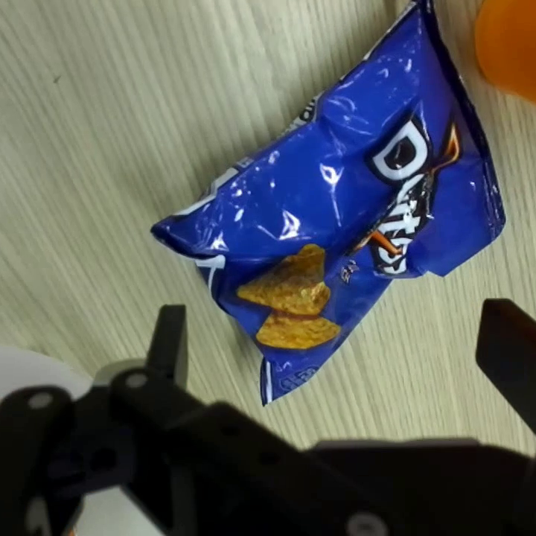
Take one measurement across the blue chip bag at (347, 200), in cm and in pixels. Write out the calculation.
True span ~ 13.2 cm
Edges: (215, 300), (472, 106)
Apparent span = sqrt((472 - 215)**2 + (300 - 106)**2) = 322 px
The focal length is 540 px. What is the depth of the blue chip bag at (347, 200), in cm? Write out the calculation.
Depth = focal length * true span / apparent span = 540 * 13.2 / 322 = 22.1 cm
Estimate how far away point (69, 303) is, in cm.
26.0
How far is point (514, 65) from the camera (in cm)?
21.3
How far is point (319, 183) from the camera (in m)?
0.216
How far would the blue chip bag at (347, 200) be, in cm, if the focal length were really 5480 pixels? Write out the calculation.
Depth = focal length * true span / apparent span = 5480 * 13.2 / 322 = 224.6 cm
